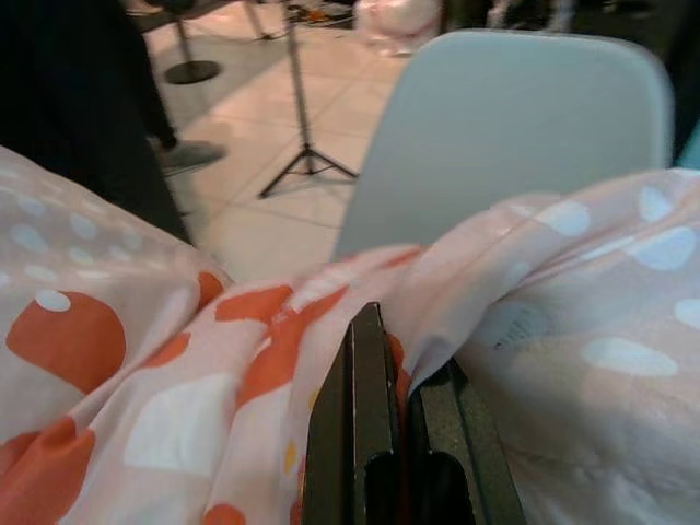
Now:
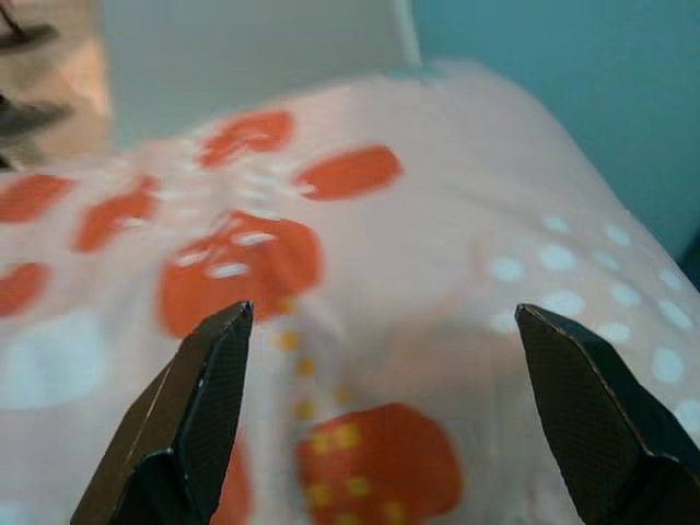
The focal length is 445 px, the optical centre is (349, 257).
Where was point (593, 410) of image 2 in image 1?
on the gripper
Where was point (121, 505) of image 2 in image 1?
on the gripper
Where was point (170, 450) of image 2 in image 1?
on the gripper
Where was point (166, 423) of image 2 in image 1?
on the gripper
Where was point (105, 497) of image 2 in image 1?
on the gripper
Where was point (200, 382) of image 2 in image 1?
on the gripper
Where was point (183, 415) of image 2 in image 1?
on the gripper
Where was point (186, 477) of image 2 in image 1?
on the gripper
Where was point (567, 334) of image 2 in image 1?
on the gripper
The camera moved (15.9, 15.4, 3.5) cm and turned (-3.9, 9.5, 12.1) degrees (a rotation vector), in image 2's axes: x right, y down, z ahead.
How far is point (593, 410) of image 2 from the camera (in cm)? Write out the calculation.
In image 1: it moves with the camera, so can't triangulate
Depth by eye ~ 7.9 cm
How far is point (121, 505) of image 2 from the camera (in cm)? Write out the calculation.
In image 1: it moves with the camera, so can't triangulate
Depth by eye ~ 6.4 cm
